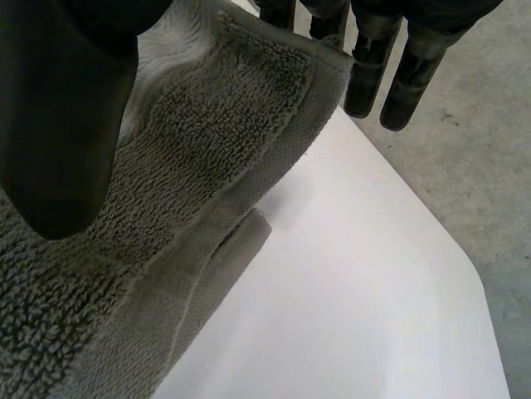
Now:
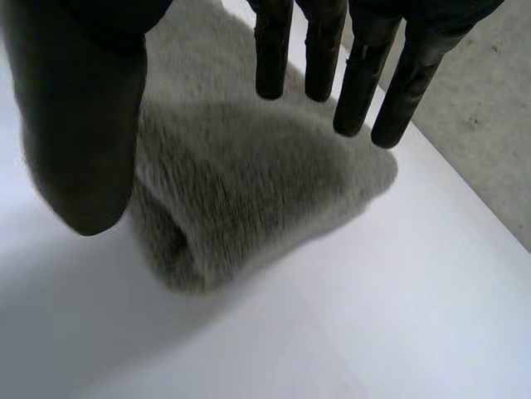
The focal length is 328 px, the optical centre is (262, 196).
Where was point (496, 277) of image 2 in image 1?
[349, 207]
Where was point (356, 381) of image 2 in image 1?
out of view
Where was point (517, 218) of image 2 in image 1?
[387, 138]
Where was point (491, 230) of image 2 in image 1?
[356, 154]
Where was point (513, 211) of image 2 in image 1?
[383, 131]
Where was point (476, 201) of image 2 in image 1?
[345, 122]
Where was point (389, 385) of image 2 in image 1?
out of view
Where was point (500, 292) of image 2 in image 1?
[350, 225]
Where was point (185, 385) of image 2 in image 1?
out of view
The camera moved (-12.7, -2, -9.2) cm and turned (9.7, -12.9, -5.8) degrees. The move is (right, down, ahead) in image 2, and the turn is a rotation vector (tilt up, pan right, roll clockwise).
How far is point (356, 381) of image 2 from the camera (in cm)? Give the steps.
Match in image 1: out of view, so can't triangulate
Depth by eye: about 17.6 cm
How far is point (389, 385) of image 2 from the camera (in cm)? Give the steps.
Match in image 1: out of view, so can't triangulate
Depth by eye: about 18.8 cm
